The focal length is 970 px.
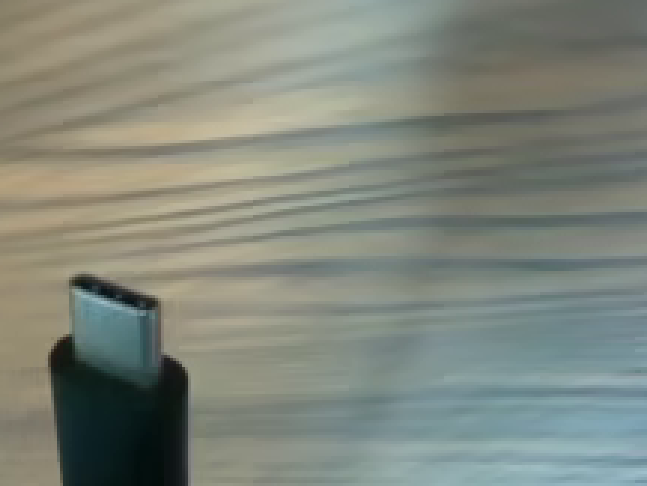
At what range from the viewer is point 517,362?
8.89 inches

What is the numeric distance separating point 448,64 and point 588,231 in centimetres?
4.5

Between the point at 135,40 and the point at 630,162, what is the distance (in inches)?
4.36

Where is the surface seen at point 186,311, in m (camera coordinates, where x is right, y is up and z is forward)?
(-0.035, -0.017, 0.242)

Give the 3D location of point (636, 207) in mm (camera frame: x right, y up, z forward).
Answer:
(62, 7, 210)

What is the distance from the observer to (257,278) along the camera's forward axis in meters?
0.23

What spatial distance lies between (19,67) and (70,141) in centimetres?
2.3

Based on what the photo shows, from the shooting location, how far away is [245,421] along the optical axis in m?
0.25

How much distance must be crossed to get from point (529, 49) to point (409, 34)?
0.02 m

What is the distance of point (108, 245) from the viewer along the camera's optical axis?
242mm

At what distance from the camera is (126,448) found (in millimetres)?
84

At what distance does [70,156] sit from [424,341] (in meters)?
0.10

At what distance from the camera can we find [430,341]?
9.02 inches

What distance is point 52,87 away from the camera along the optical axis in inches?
9.18

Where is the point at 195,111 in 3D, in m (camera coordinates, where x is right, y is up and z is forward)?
(-0.031, 0.031, 0.226)

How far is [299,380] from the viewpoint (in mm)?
240

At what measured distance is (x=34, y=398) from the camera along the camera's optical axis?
0.859 feet

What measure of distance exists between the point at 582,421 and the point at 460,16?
3.65 inches
